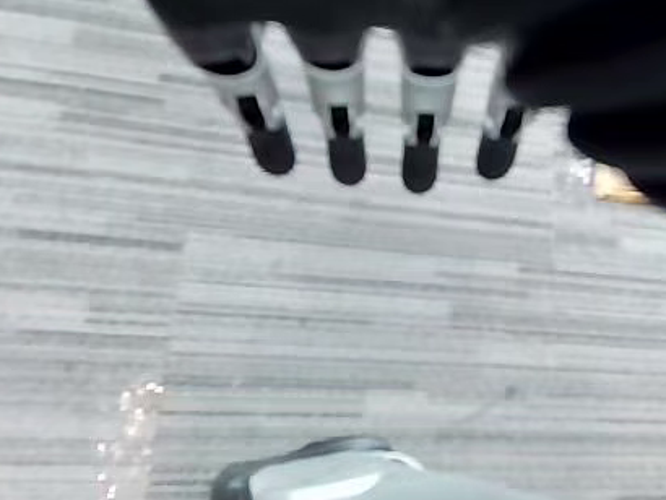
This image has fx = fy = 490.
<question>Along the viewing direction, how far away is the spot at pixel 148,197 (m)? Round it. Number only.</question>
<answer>0.62</answer>
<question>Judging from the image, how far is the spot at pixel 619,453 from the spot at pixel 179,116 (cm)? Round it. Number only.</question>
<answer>69</answer>
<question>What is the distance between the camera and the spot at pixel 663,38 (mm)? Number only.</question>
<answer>87</answer>
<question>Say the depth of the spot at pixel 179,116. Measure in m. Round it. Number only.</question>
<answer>0.64</answer>
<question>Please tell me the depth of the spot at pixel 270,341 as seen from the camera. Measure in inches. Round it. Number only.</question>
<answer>23</answer>
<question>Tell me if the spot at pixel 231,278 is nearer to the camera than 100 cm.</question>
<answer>yes</answer>
